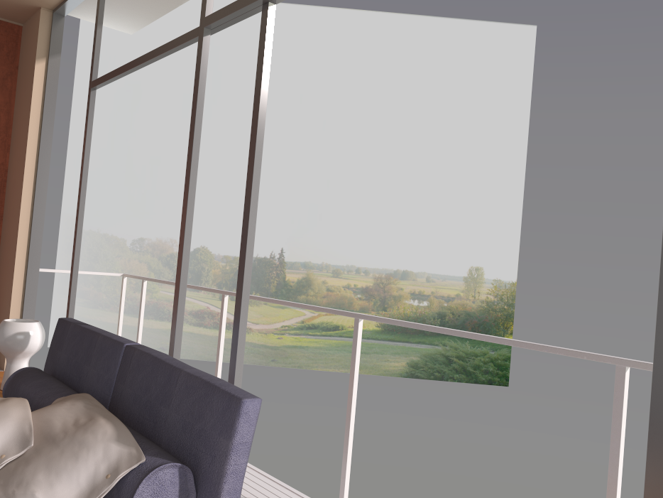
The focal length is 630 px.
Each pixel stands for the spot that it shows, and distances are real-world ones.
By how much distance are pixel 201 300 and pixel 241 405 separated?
20.7m

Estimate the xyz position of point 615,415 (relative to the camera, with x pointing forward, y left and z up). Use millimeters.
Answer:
(2079, -946, -553)

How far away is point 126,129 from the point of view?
2210 cm

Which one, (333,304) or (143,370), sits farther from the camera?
(333,304)

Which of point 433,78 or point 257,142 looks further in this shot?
point 433,78

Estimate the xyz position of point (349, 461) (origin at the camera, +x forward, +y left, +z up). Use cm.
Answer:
(310, -9, -104)

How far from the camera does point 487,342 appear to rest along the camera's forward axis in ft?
71.4

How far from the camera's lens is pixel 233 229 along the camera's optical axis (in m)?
22.0

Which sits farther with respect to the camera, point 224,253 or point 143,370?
point 224,253

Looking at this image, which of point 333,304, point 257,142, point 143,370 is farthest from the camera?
point 333,304

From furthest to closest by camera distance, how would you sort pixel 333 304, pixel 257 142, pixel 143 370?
1. pixel 333 304
2. pixel 257 142
3. pixel 143 370

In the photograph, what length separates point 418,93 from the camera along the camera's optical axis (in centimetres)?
2204

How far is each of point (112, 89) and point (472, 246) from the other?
45.0ft

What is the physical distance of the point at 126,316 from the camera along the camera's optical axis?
21921 mm

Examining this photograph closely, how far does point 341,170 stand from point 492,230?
5659 millimetres

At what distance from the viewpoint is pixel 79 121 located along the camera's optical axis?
22116 millimetres

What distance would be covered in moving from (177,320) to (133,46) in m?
21.5

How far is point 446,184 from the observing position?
2193cm

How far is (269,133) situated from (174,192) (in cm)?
390

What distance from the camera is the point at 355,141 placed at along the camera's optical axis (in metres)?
22.0

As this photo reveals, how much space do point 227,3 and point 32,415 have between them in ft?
73.3

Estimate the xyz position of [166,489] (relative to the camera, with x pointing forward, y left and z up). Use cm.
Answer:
(165, 43, -63)

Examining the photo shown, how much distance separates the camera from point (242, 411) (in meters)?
1.67
